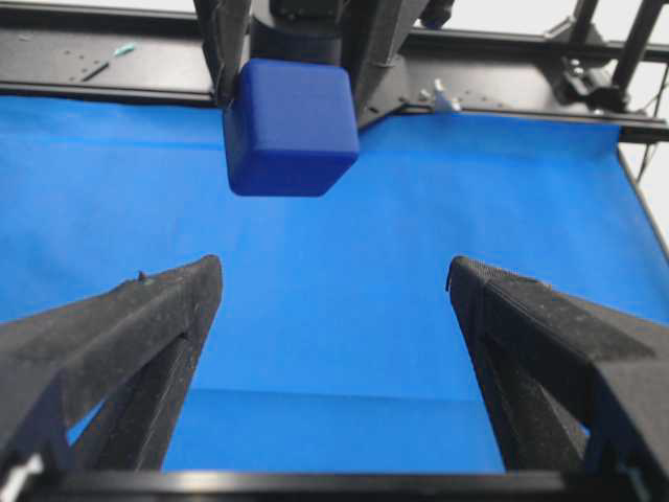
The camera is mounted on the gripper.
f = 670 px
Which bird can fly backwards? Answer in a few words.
The hummingbird
distance camera the spot at (152, 90)
Approximately 26.1 inches.
The spot at (128, 136) or the spot at (200, 392): which one is nearer the camera?
The spot at (200, 392) sits closer.
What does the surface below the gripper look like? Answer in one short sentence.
It is a smooth, bright blue surface with a dark rail along its far edge.
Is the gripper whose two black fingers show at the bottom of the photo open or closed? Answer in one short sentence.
The gripper is open, with a wide gap between its fingers.
Is the black rail at (104, 62) more than 20 inches from where the picture was taken?
Yes
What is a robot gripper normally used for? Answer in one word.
Grasping
